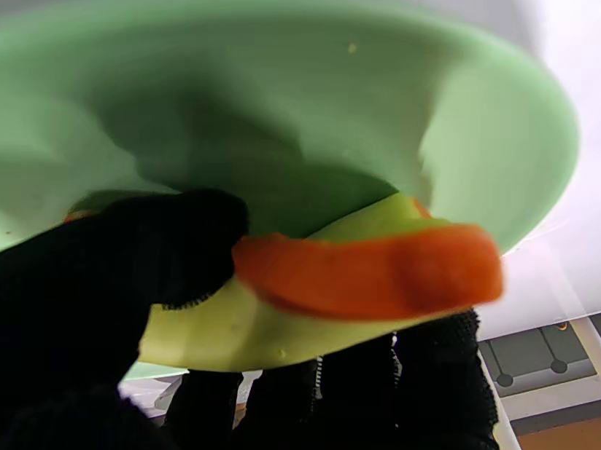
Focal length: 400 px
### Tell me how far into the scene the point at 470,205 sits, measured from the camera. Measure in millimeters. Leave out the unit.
101

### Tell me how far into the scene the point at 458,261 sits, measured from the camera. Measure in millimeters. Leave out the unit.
82

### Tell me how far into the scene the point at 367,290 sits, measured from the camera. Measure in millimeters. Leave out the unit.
84

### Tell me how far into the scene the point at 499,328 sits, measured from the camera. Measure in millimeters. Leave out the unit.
450

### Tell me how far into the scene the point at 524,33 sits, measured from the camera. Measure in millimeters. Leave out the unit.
81

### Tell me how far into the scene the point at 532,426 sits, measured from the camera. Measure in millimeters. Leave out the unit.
481

